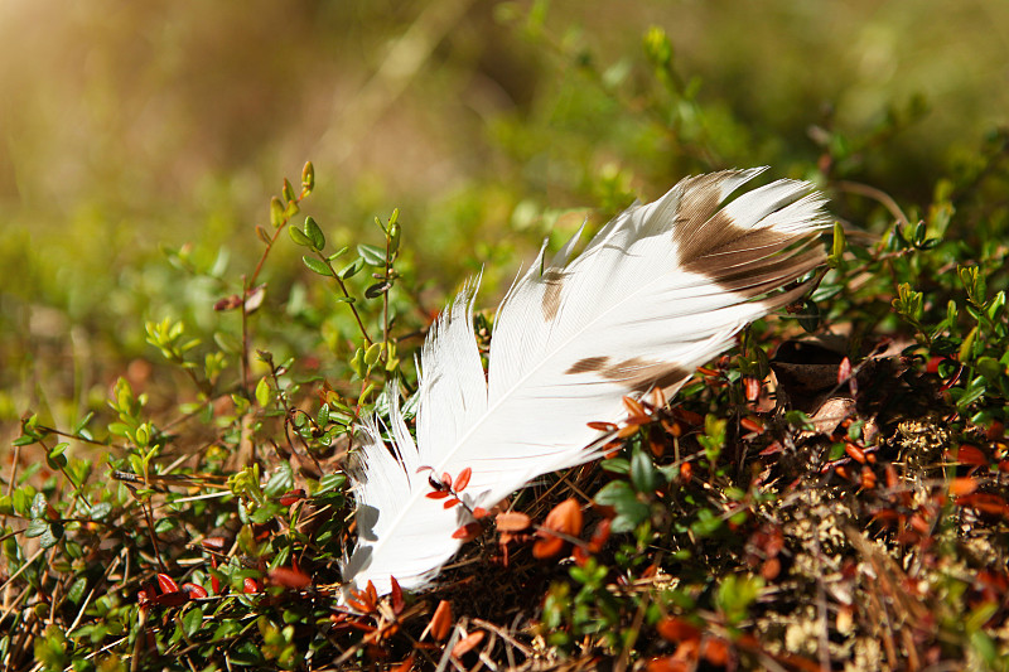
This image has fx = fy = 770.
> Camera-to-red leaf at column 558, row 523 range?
Approximately 5.3 inches.
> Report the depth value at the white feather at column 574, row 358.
I'd estimate 5.8 inches.
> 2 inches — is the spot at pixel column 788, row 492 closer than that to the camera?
nope
